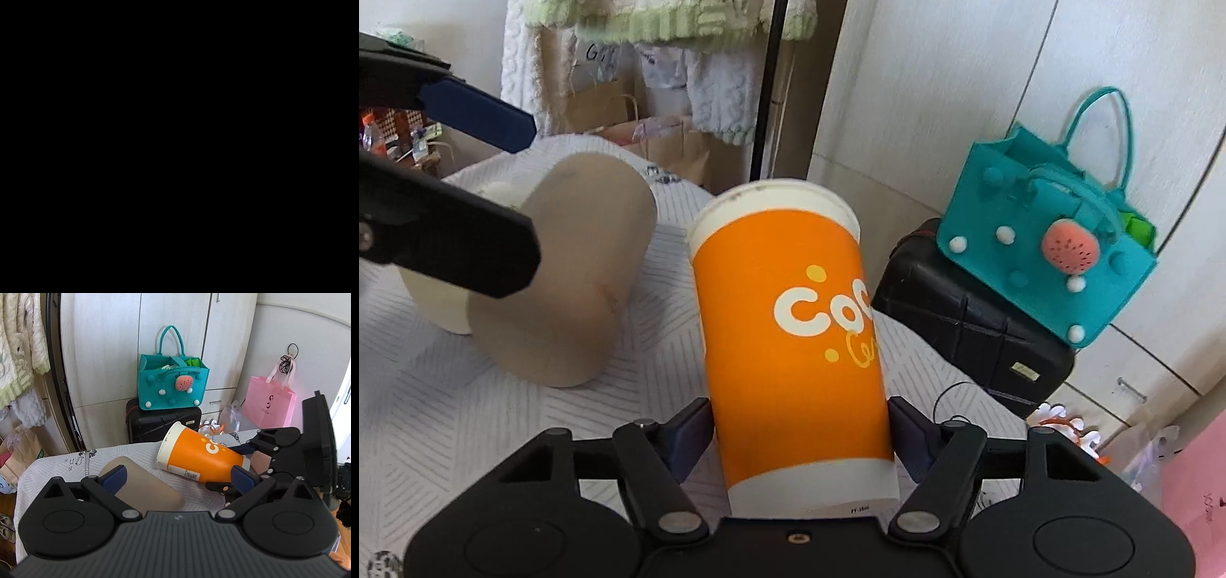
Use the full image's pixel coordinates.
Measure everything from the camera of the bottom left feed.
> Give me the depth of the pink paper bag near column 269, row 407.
75.3 cm from the camera.
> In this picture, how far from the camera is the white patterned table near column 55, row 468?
Maybe 23.0 cm.
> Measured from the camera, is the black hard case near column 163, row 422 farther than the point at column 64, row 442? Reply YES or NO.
NO.
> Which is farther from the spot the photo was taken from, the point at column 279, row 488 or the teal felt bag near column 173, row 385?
The teal felt bag near column 173, row 385 is more distant.
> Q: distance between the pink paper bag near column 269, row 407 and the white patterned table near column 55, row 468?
Roughly 89.9 cm.
